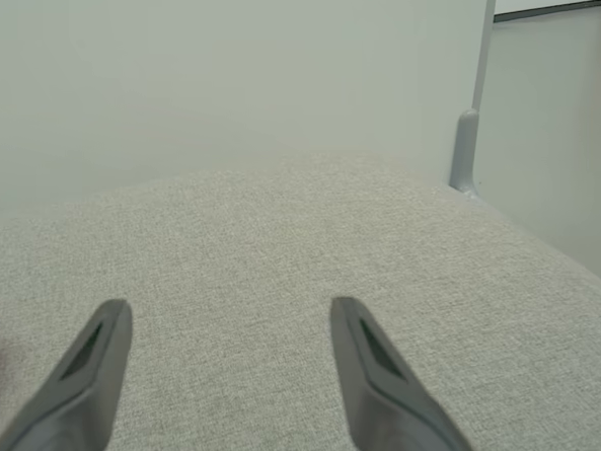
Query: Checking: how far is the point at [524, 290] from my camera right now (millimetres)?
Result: 312 millimetres.
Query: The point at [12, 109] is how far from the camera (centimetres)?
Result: 68.7 centimetres.
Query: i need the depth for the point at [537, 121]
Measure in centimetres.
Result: 208.0 centimetres.
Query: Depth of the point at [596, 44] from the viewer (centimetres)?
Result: 309.5 centimetres.
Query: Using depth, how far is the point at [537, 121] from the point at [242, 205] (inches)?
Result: 76.5 inches.
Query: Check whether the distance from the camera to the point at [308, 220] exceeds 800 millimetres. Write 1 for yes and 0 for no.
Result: 0
